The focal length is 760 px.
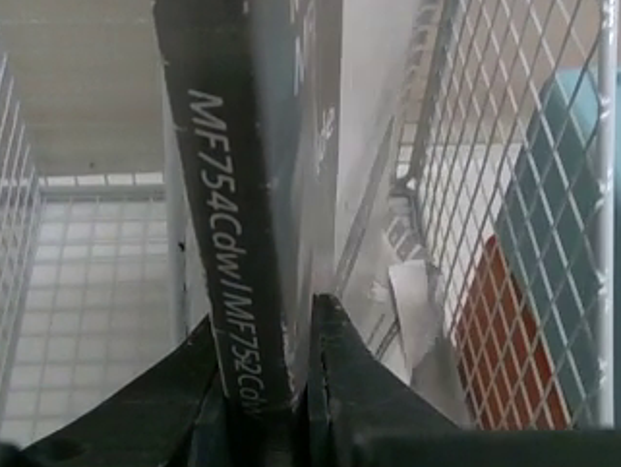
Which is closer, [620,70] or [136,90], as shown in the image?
[620,70]

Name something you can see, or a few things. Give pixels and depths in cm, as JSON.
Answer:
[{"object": "upright Canon booklet", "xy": [236, 39], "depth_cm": 5.8}]

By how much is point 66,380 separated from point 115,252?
0.222ft

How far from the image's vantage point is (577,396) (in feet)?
0.633

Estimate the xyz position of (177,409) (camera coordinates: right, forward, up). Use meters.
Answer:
(-0.015, 0.087, -0.020)

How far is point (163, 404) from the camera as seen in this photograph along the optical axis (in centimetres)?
8.9

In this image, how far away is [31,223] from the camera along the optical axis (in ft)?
1.147

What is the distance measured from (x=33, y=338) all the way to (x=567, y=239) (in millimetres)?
230

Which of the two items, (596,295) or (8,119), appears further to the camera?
(8,119)

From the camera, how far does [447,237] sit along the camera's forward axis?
0.331 meters

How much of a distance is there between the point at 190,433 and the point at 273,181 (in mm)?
29

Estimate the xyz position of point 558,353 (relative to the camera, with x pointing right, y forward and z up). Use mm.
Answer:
(67, 206, -33)

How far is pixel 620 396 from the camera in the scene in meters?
0.190

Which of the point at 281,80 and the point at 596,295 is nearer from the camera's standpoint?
the point at 281,80

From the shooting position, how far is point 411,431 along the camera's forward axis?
8.0 centimetres

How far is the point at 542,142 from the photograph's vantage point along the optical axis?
0.697 feet

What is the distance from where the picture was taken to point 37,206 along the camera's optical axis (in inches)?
14.14

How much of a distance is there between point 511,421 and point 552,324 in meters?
0.057
